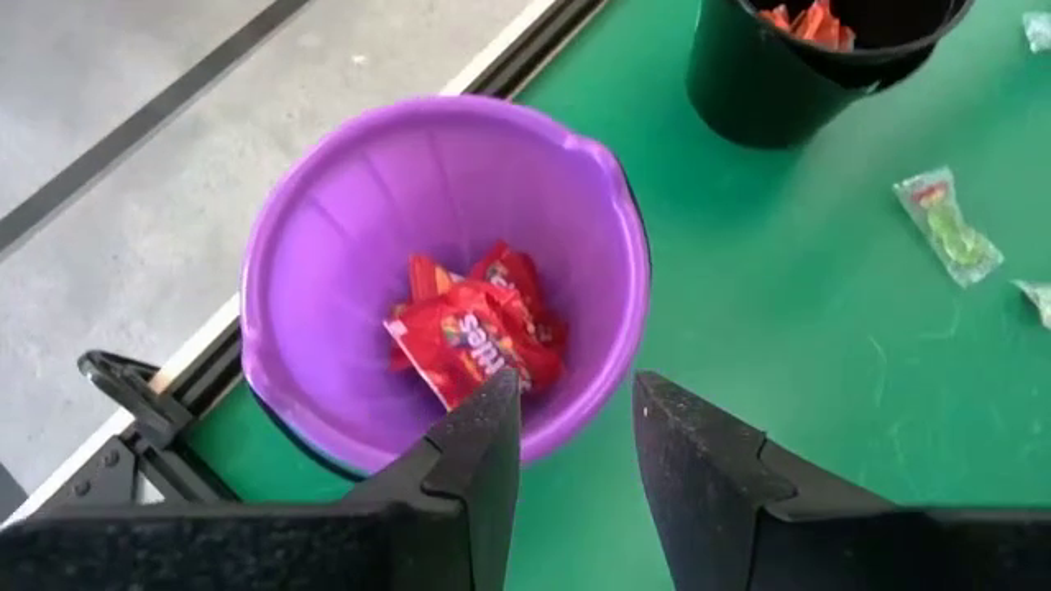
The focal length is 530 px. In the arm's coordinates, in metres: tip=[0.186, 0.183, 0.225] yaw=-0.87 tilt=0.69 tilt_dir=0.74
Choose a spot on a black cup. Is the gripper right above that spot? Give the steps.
Black cup: at (772, 84)
Going straight down, the gripper lands at: (566, 436)
Offset right in the picture ~ 0.129 m
Offset up in the picture ~ 0.205 m
Picture right, in the arm's axes = (cos(yaw), sin(yaw)) = (cos(-0.87), sin(-0.87)) = (0.645, -0.764)
Picture up, in the arm's axes = (-sin(yaw), cos(yaw)) = (0.764, 0.645)
Move = offset right * picture right + offset up * picture up = 0.129 * (0.645, -0.764) + 0.205 * (0.764, 0.645) = (0.240, 0.034) m
New position = tip + move = (0.186, 0.183) + (0.240, 0.034) = (0.426, 0.217) m
Distance to move = sqrt(0.240**2 + 0.034**2) = 0.242 m
Lined up (within 0.02 m)? 0.242 >= 0.02, so no
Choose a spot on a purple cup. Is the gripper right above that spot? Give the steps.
Purple cup: at (444, 174)
Going straight down, the gripper lands at: (566, 436)
Offset right in the picture ~ -0.058 m
Offset up in the picture ~ 0.137 m
Picture right, in the arm's axes = (cos(yaw), sin(yaw)) = (cos(-0.87), sin(-0.87)) = (0.645, -0.764)
Picture up, in the arm's axes = (-sin(yaw), cos(yaw)) = (0.764, 0.645)
Move = offset right * picture right + offset up * picture up = -0.058 * (0.645, -0.764) + 0.137 * (0.764, 0.645) = (0.067, 0.133) m
New position = tip + move = (0.186, 0.183) + (0.067, 0.133) = (0.253, 0.316) m
Distance to move = sqrt(0.067**2 + 0.133**2) = 0.149 m
Lined up (within 0.02 m)? 0.149 >= 0.02, so no
